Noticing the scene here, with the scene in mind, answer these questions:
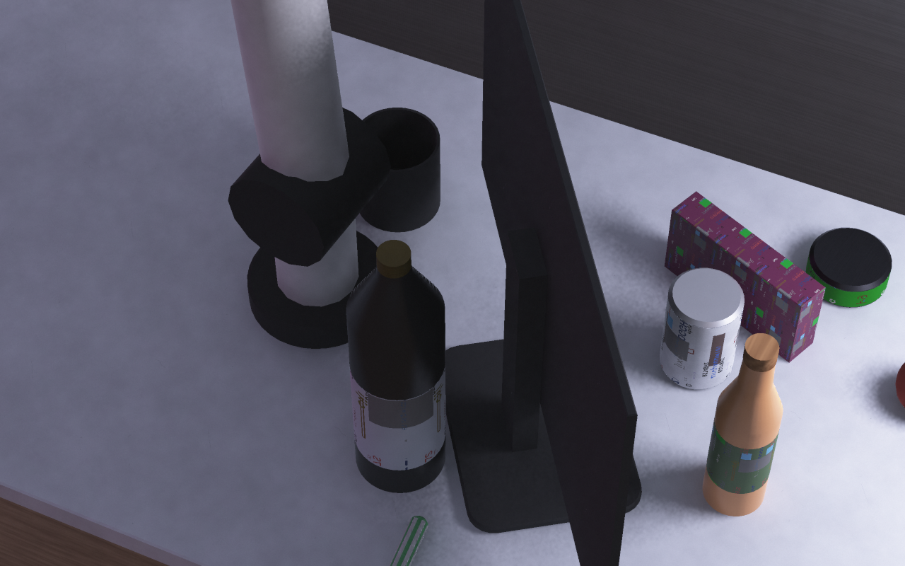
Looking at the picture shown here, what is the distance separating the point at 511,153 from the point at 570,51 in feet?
2.137

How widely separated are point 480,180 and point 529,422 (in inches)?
14.30

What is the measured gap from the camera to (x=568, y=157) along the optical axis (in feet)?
7.337

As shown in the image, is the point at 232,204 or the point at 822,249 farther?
the point at 822,249

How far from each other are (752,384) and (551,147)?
1.001ft

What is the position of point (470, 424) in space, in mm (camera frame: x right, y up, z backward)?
(18, -138, -2005)

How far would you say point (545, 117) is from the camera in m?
1.688

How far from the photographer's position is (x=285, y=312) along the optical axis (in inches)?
81.07

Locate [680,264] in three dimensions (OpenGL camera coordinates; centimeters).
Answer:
(23.6, 1.9, -211.5)

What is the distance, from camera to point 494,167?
2.027 m

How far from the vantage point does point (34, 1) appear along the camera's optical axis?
2.387 m

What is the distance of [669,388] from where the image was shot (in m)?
2.044

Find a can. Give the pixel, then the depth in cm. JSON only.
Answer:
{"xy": [701, 328], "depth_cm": 196.0}

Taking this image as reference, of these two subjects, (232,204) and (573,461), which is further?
(232,204)

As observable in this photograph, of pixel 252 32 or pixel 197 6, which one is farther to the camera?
pixel 197 6

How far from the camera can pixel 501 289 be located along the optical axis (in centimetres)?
212.2

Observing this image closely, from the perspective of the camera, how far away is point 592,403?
1.647 m

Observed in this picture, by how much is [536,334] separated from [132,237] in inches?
21.08
